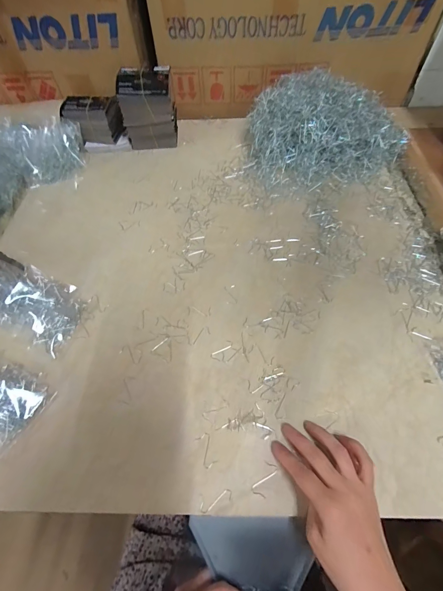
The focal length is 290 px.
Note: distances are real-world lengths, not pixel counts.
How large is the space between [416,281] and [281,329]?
0.752 ft

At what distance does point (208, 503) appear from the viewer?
31.2cm

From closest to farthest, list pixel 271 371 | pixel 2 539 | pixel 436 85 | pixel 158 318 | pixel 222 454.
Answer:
pixel 222 454 → pixel 271 371 → pixel 158 318 → pixel 436 85 → pixel 2 539

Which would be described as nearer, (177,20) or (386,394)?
(386,394)

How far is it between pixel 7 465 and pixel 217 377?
0.848ft

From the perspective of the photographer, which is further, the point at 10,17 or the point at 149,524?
the point at 10,17

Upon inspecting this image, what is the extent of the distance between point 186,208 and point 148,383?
0.330m

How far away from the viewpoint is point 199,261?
48.5 cm

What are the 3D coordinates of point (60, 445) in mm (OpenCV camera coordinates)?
(-188, 176, 344)

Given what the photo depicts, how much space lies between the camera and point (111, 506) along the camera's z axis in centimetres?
31.3

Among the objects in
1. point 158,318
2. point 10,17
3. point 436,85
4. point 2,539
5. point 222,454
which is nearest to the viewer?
point 222,454

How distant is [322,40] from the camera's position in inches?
23.53

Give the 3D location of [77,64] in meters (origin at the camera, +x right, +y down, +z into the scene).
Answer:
(-0.304, -0.487, 0.620)

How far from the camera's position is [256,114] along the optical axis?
583mm

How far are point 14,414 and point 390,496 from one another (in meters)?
0.437

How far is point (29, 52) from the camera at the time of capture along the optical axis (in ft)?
2.035

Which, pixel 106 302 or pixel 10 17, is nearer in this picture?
pixel 106 302

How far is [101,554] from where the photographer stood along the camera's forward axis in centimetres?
83.3

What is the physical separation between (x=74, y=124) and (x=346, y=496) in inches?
30.55

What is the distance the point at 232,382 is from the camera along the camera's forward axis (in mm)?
377

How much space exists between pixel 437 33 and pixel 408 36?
61mm

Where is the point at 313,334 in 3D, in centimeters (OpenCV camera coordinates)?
(12.8, 5.5, 41.2)

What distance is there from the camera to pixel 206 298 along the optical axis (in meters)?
0.445
